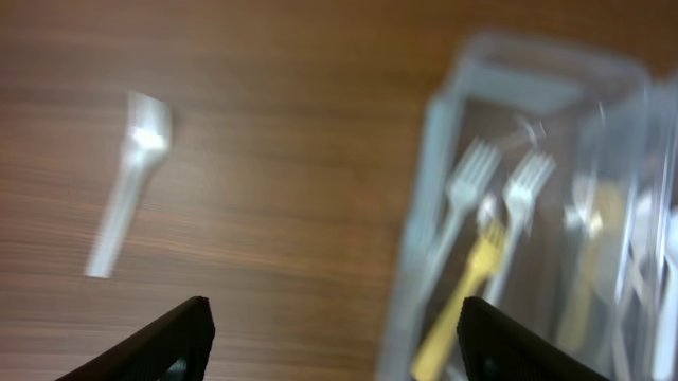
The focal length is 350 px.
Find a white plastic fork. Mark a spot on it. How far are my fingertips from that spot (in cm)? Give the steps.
Where the fingertips would meet: at (336, 313), depth ≈ 9.5 cm
White plastic fork: at (469, 178), depth ≈ 31.1 cm
Ahead = object depth − fingertip depth = 31.1 − 9.5 = 21.6 cm
Right of the fingertips ≈ 11.8 cm
Down from the fingertips ≈ -4.6 cm
Straight-line distance = √(ahead² + right² + down²) = √(21.6² + 11.8² + (-4.6)²) = 25.0 cm
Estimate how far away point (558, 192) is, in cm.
31.3
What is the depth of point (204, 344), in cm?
9.1
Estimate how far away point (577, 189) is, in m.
0.313
